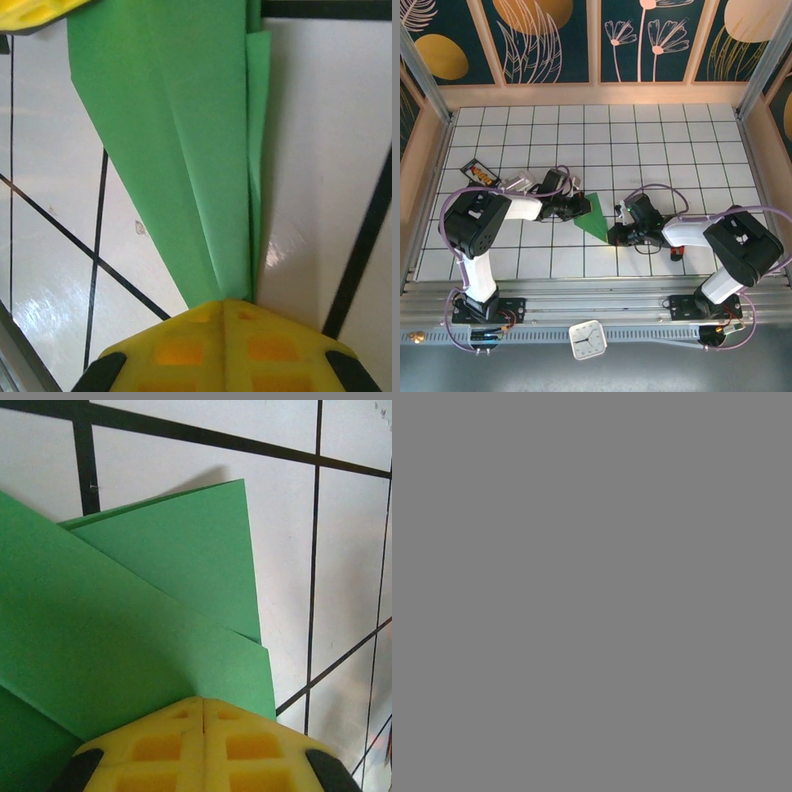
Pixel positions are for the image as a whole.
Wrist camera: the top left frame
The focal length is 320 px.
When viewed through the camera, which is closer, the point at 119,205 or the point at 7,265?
the point at 119,205

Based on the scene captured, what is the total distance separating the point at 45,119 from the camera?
0.165 metres

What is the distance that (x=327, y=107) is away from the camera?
69mm

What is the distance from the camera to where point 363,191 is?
0.066m

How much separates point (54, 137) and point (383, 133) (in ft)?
0.477

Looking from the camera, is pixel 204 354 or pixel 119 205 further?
pixel 119 205

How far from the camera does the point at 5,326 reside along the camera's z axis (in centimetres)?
26.8

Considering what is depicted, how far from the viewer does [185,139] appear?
0.302ft

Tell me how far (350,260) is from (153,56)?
81mm

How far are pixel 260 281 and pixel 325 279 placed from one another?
0.062 feet

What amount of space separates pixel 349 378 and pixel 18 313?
0.235m

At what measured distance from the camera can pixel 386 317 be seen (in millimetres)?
65

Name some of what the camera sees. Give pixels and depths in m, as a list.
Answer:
- paper (192, 147): 0.090 m

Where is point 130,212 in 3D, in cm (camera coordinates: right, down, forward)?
(-2.5, 0.6, 12.5)

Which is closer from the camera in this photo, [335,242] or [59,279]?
[335,242]

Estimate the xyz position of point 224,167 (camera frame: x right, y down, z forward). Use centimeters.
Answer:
(0.8, -0.7, 8.4)

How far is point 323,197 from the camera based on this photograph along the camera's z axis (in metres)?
0.072

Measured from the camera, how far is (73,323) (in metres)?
0.170
